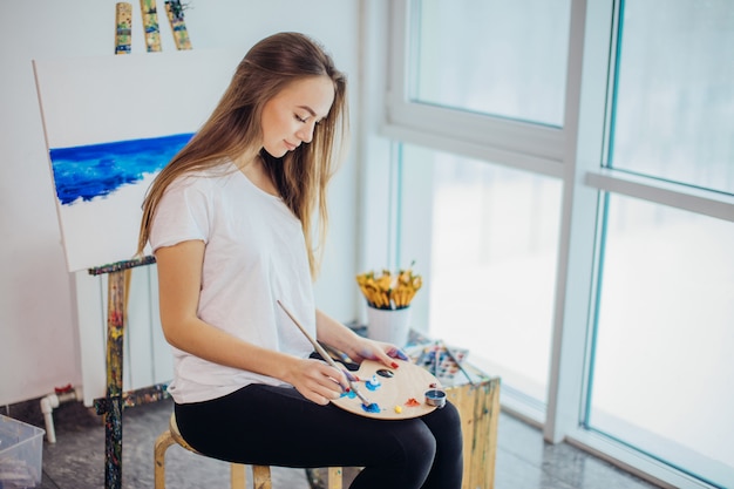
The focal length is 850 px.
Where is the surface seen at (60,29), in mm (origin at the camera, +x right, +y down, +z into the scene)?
(-813, -569, 2258)

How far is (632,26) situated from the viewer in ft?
6.99

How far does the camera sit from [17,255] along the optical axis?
2.35 meters

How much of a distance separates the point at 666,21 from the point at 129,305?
163 centimetres

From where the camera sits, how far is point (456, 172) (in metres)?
3.68

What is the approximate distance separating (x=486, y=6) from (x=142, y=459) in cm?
163

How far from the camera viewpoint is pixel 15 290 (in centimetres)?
238

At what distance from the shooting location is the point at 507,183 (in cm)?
415

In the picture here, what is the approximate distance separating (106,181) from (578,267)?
1.25 metres

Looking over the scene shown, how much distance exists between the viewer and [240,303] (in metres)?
1.65

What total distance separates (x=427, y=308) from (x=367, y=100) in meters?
0.76

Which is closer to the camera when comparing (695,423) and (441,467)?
(441,467)

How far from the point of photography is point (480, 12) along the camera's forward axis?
2.55 metres

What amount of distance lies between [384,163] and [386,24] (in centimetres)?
46

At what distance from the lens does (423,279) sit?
117 inches

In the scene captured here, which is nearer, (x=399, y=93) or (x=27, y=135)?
(x=27, y=135)

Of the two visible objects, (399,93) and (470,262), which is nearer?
(399,93)

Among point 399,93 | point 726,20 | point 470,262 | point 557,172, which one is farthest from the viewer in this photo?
point 470,262

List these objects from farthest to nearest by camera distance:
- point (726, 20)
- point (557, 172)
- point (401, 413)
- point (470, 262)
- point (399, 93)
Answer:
point (470, 262) → point (399, 93) → point (557, 172) → point (726, 20) → point (401, 413)

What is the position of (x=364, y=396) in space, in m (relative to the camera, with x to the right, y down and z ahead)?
(-0.01, 0.29, 1.65)

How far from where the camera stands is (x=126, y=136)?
2139 millimetres

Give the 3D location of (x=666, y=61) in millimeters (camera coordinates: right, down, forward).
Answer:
(734, -448, 2086)

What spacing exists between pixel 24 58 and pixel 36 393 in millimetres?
959
